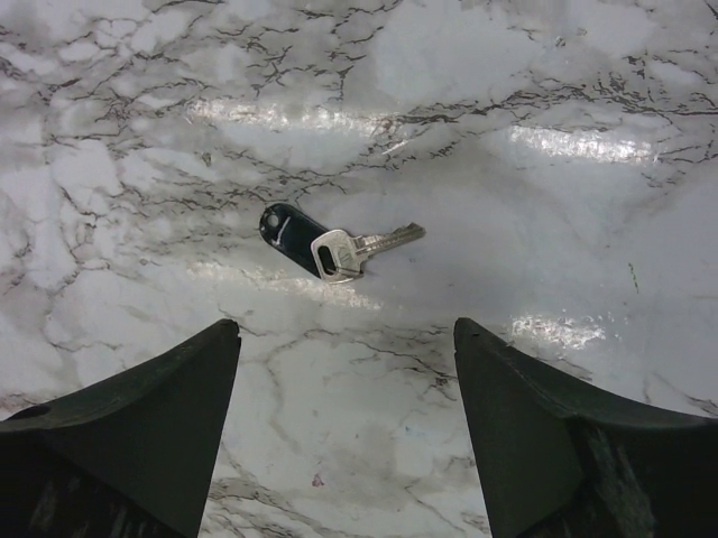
Along the approach vector, what's the offset from the TCP to the silver key? 5.9cm in the pointing direction.
To center the gripper on the smooth dark oblong fob, go left or right? Should be left.
distance left right from fingers to the silver key? From here, 0.4cm to the left.
